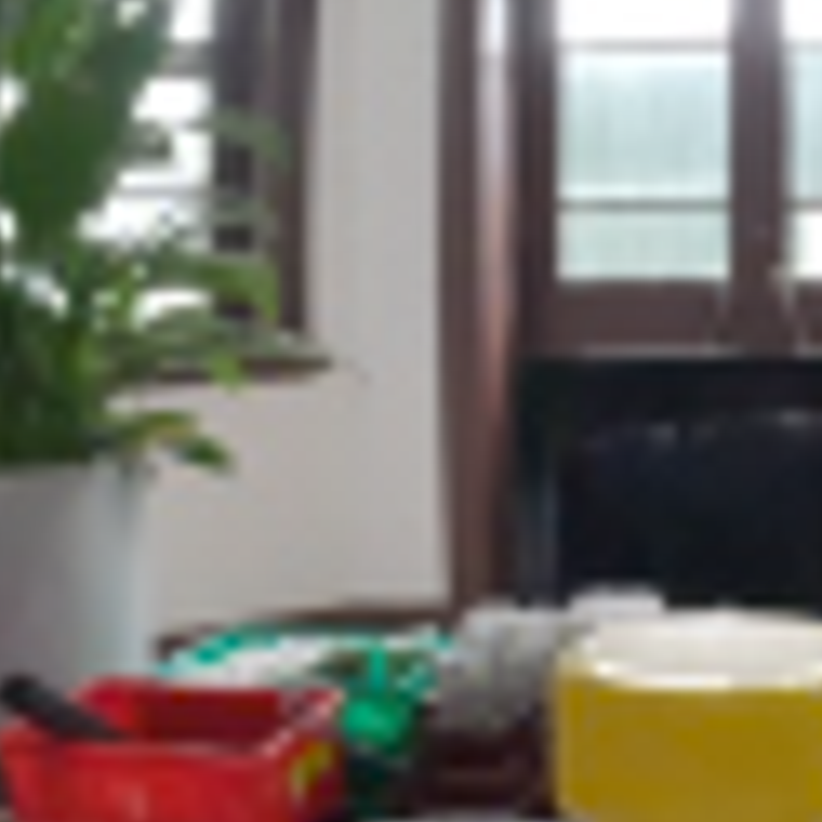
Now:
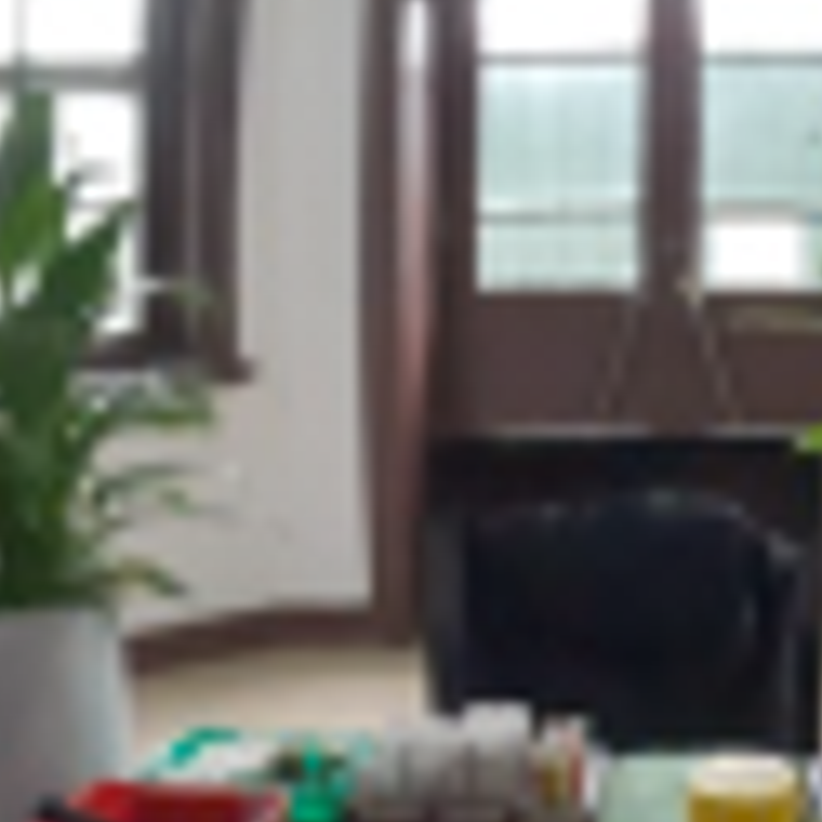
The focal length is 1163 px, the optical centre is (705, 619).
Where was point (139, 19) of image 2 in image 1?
[207, 5]
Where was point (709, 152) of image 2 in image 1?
[798, 141]
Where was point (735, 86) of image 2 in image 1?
out of view
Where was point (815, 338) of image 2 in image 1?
out of view
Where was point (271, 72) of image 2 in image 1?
[346, 58]
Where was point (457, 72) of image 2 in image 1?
[537, 61]
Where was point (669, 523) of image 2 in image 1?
[801, 438]
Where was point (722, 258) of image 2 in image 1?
[814, 249]
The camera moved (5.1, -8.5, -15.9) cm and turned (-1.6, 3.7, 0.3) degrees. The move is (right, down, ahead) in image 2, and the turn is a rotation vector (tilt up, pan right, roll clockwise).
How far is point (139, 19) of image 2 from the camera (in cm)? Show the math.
In image 1: (207, 5)
Lens distortion: too large to triangulate
Estimated depth ≈ 305.5 cm
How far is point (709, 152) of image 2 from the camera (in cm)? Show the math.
In image 1: (798, 141)
Lens distortion: too large to triangulate
Estimated depth ≈ 359.5 cm
